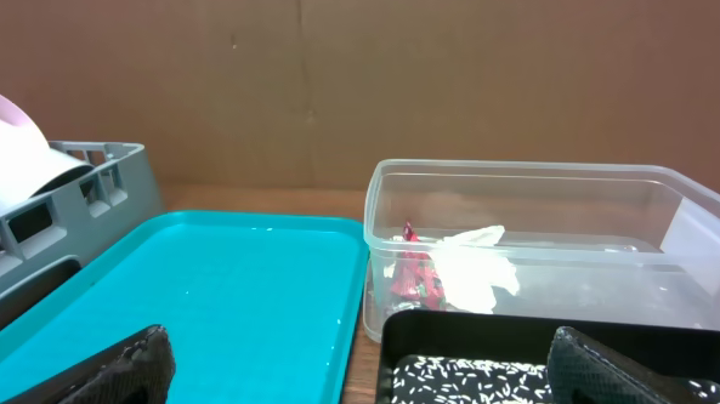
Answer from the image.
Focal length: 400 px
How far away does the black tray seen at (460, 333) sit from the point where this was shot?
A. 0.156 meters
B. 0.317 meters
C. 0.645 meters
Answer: B.
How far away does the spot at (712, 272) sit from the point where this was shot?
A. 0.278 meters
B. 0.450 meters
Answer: A.
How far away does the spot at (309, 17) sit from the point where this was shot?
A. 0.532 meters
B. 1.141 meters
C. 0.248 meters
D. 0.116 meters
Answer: A.
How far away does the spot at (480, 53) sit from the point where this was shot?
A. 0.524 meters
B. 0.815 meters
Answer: A.
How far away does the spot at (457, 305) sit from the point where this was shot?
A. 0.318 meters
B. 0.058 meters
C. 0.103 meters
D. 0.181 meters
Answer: A.
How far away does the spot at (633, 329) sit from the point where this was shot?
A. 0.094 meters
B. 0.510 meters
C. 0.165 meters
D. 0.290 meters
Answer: D.
